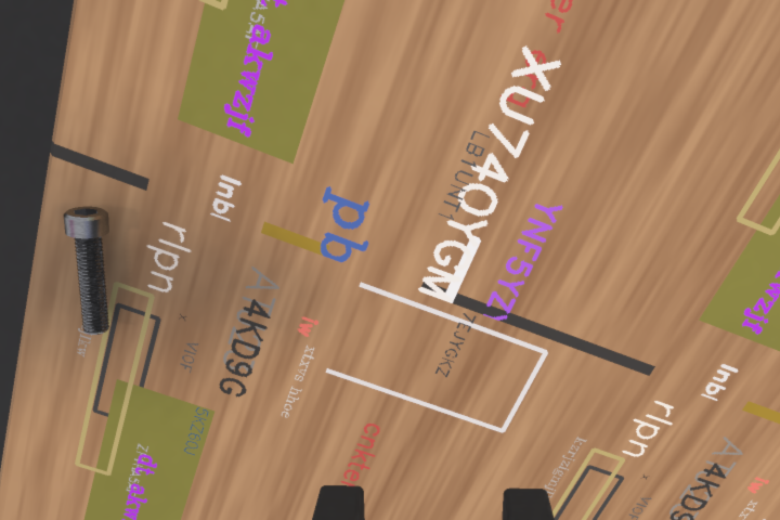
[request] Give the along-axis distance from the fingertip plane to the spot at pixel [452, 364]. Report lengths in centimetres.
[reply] 9.1 cm
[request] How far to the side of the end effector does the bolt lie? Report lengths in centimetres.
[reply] 11.0 cm to the left
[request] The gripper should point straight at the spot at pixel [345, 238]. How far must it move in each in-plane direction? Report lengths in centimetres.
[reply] 3.0 cm to the left and 3.1 cm up
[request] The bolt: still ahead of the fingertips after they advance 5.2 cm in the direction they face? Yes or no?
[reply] Yes
